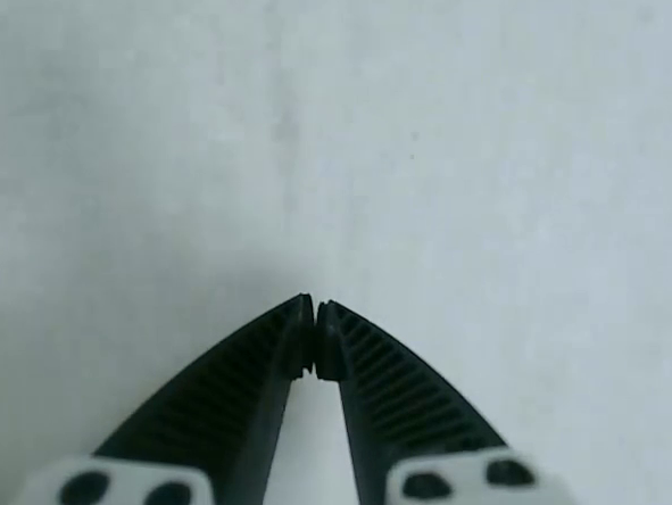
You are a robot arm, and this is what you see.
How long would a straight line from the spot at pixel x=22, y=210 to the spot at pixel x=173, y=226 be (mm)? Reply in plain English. The spot at pixel x=22, y=210 and the spot at pixel x=173, y=226 sit about 44 mm from each other.
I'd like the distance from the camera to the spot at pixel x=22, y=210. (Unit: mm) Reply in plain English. In this image, the depth of the spot at pixel x=22, y=210 is roughly 155 mm.
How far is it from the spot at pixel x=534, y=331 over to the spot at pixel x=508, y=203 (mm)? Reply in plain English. Between the spot at pixel x=534, y=331 and the spot at pixel x=508, y=203, the distance is 45 mm.
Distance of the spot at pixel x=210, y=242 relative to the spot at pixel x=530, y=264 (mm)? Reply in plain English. The direct distance between the spot at pixel x=530, y=264 and the spot at pixel x=210, y=242 works out to 106 mm.
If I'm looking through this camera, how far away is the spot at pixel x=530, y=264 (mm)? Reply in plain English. The spot at pixel x=530, y=264 sits 175 mm from the camera.
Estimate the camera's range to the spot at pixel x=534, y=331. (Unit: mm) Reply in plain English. From the viewpoint of this photo, the spot at pixel x=534, y=331 is 174 mm away.
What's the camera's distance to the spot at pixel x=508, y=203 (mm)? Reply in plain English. The distance between the lens and the spot at pixel x=508, y=203 is 175 mm.
